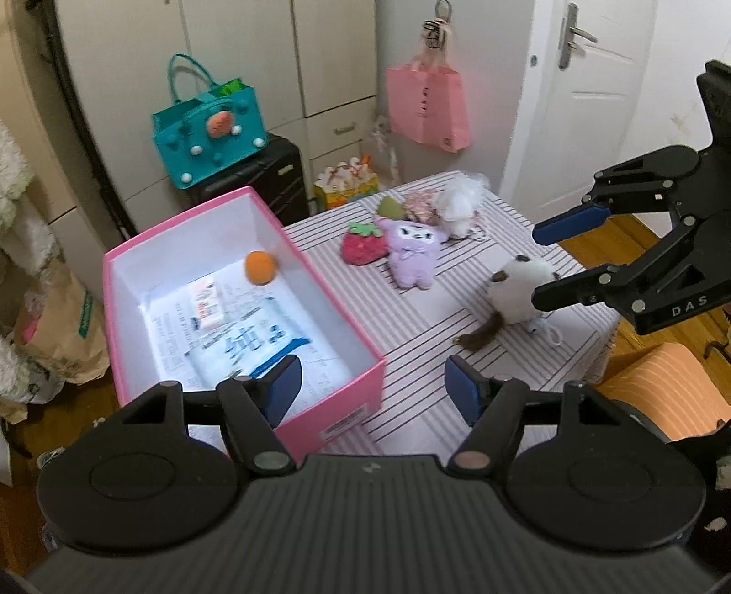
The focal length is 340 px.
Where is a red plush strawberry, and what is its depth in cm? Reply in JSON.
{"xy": [362, 245], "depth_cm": 43.0}
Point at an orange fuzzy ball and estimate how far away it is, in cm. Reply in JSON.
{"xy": [261, 268], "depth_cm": 40.9}
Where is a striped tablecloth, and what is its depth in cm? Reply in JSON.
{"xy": [411, 320], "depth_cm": 39.2}
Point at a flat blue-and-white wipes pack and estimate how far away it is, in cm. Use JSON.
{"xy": [249, 345], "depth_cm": 34.5}
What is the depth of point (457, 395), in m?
0.125
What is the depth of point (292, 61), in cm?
94.2
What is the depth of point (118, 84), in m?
0.616
